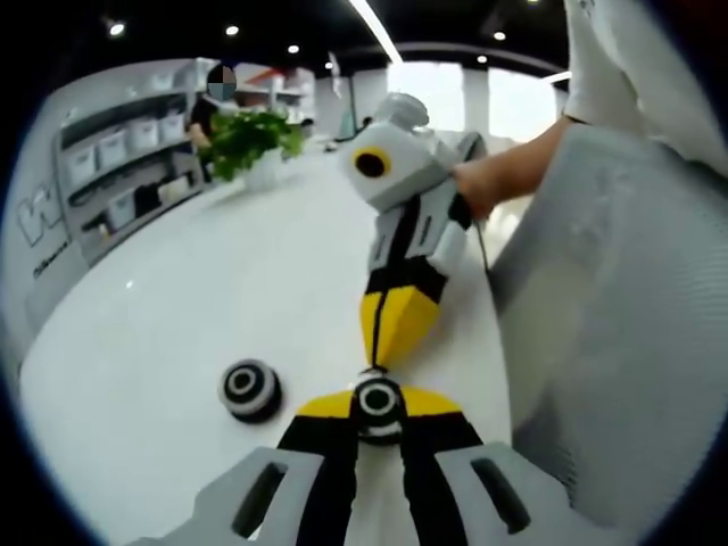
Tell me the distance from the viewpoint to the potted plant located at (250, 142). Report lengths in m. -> around 0.563m
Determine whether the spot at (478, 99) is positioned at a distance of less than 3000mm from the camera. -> no
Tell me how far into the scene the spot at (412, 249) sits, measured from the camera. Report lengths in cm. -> around 15.1cm
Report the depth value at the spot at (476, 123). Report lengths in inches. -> around 153.0in
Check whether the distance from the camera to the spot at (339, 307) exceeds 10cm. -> yes
